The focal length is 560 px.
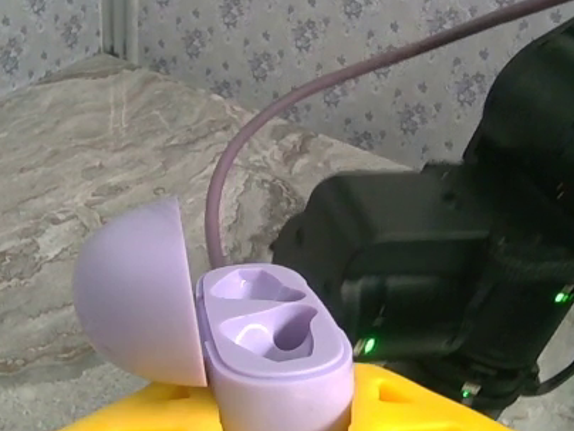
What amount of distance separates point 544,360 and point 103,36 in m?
0.751

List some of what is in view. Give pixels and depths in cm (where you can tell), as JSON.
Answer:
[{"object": "lid", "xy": [137, 295], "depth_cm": 7.0}, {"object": "lilac charging case", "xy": [274, 350]}]

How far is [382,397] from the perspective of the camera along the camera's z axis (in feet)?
0.266

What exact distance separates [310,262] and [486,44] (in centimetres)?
56.9

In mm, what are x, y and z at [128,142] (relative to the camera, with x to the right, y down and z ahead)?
(-189, -86, 656)

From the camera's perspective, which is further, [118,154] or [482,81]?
[482,81]

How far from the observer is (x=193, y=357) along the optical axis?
0.231 ft

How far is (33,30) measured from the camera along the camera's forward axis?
72.5 cm

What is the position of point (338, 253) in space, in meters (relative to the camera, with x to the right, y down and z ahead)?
(0.017, 0.012, 0.183)

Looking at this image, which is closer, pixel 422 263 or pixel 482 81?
pixel 422 263

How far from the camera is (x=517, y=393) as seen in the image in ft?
0.830

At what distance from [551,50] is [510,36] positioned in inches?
19.75

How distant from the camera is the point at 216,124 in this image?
2.370 ft

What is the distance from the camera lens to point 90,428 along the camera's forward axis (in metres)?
0.068

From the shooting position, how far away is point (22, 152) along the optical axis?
607mm

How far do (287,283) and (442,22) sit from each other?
662 mm

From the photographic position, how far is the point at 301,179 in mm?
657

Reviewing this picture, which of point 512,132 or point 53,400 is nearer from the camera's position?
point 512,132
